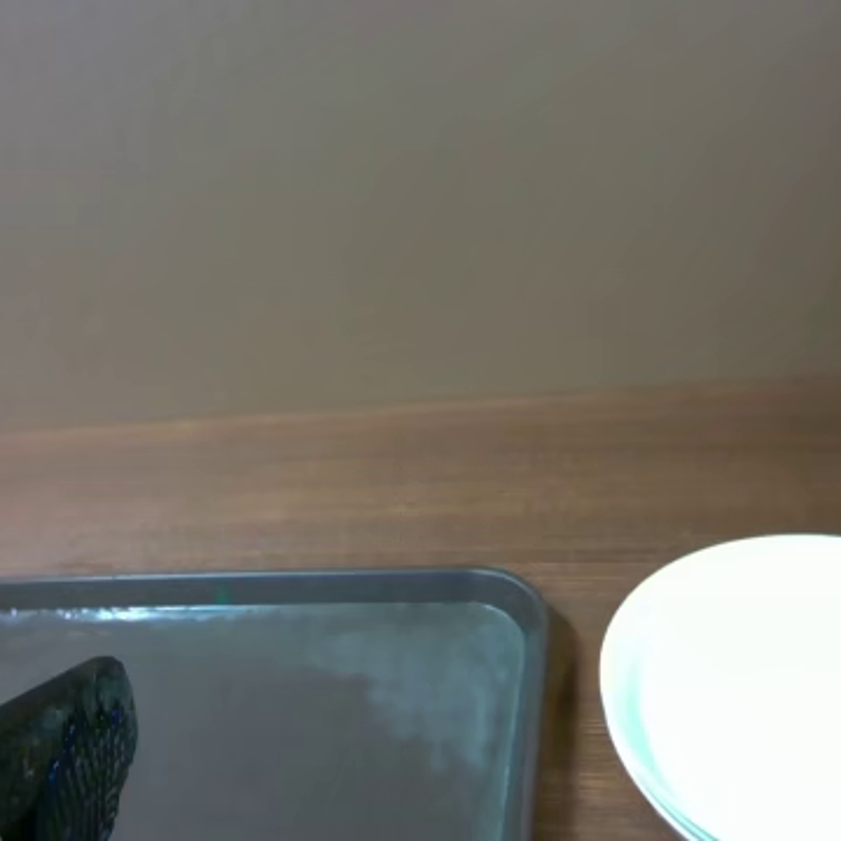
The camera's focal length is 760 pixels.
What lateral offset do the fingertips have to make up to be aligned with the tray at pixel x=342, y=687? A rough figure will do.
7 cm to the left
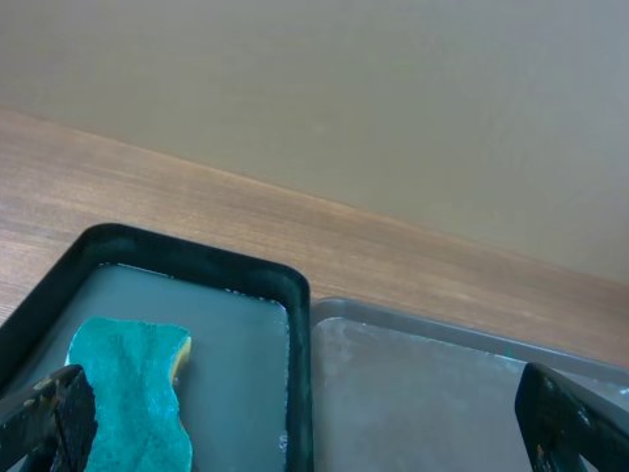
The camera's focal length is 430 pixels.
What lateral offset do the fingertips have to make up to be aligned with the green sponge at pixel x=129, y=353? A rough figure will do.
11 cm to the left
